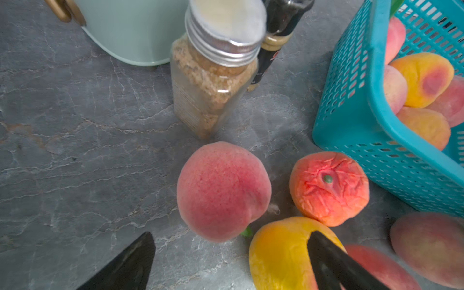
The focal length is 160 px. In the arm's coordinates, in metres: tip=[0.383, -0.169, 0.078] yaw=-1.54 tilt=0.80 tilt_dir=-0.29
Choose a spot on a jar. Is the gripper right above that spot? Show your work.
Jar: at (215, 53)
Spot straight below the gripper: (225, 234)
Gap right in the image ≈ -0.019 m
Gap up in the image ≈ 0.087 m
Image right, in the arm's axes = (cos(yaw), sin(yaw)) = (cos(-1.54), sin(-1.54)) = (0.031, -1.000)
Image up, in the arm's axes = (-sin(yaw), cos(yaw)) = (1.000, 0.031)
Move = gap right * image right + gap up * image up = -0.019 * (0.031, -1.000) + 0.087 * (1.000, 0.031) = (0.086, 0.022) m
Target = tip + move = (0.383, -0.169) + (0.086, 0.022) = (0.469, -0.147) m
Distance to move = sqrt(0.086^2 + 0.022^2) = 0.089 m
Lined up (within 0.02 m)? 0.089 >= 0.02, so no
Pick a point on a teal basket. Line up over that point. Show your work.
Teal basket: at (358, 128)
Spot straight below the gripper: (225, 234)
Gap right in the image ≈ 0.122 m
Gap up in the image ≈ 0.077 m
Image right, in the arm's axes = (cos(yaw), sin(yaw)) = (cos(-1.54), sin(-1.54)) = (0.031, -1.000)
Image up, in the arm's axes = (-sin(yaw), cos(yaw)) = (1.000, 0.031)
Move = gap right * image right + gap up * image up = 0.122 * (0.031, -1.000) + 0.077 * (1.000, 0.031) = (0.081, -0.120) m
Target = tip + move = (0.383, -0.169) + (0.081, -0.120) = (0.464, -0.289) m
Distance to move = sqrt(0.081^2 + (-0.120)^2) = 0.145 m
Lined up already (within 0.02 m)? 0.145 >= 0.02, so no
